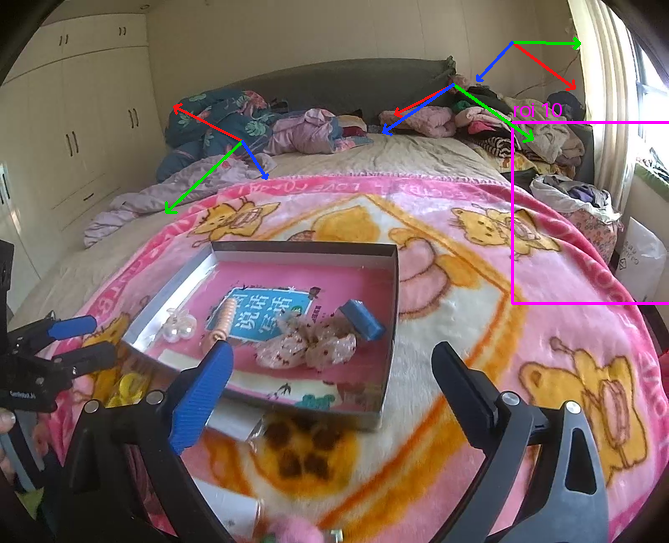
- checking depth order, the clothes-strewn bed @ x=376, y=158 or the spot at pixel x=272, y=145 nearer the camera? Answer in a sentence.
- Measured from the camera, the closer of the clothes-strewn bed @ x=376, y=158 and the spot at pixel x=272, y=145 is the clothes-strewn bed @ x=376, y=158.
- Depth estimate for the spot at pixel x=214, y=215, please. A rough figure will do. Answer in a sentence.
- As far as I can tell, the spot at pixel x=214, y=215 is 592 mm from the camera.
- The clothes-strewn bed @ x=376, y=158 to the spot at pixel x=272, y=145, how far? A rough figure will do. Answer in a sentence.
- Going straight from the clothes-strewn bed @ x=376, y=158 to the spot at pixel x=272, y=145 covers 580 mm.
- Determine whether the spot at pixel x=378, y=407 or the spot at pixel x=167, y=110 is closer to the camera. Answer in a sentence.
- Looking at the spot at pixel x=378, y=407 and the spot at pixel x=167, y=110, the camera sits closer to the spot at pixel x=378, y=407.
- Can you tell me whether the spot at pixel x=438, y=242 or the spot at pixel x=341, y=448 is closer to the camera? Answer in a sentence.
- Comparing the spot at pixel x=438, y=242 and the spot at pixel x=341, y=448, the smaller distance from the camera belongs to the spot at pixel x=341, y=448.
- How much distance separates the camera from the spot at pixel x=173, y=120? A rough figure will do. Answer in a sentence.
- The camera is separated from the spot at pixel x=173, y=120 by 1034 mm.
